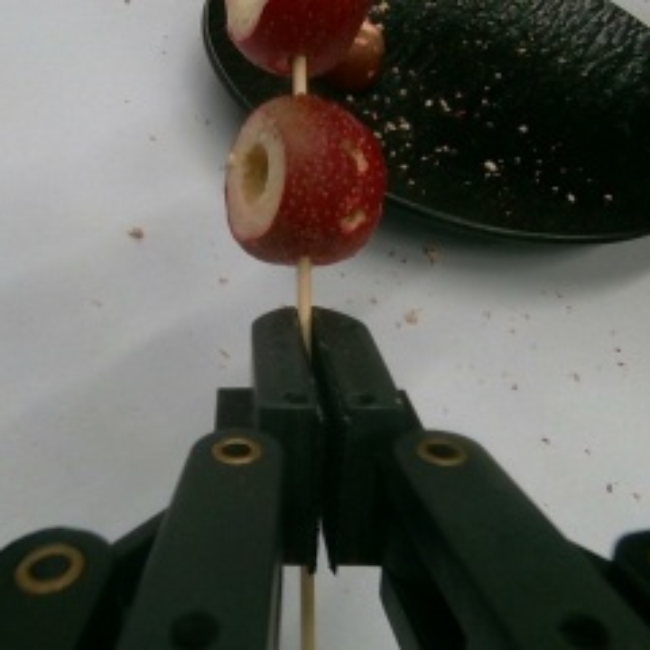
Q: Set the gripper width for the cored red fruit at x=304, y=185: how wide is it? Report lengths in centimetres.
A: About 2.8 cm.
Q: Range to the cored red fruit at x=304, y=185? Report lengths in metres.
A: About 0.090 m.
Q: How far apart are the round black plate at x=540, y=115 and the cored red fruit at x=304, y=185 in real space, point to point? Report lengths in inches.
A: About 7.8 in.
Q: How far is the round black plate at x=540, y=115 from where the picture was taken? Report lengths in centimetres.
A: About 23.9 cm.
